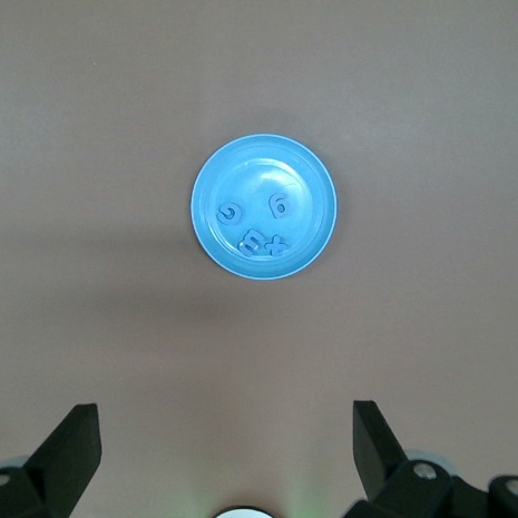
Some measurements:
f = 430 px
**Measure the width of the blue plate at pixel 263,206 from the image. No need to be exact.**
Approx. 0.20 m

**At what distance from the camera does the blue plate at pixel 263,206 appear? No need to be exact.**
Approx. 0.60 m

